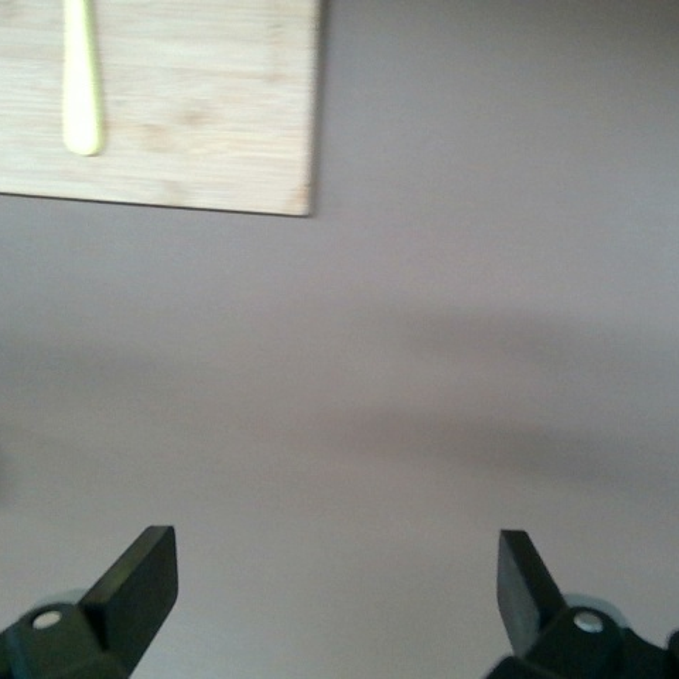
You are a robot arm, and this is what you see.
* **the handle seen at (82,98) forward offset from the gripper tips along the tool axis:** 0.246 meters
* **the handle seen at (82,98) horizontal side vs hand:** left
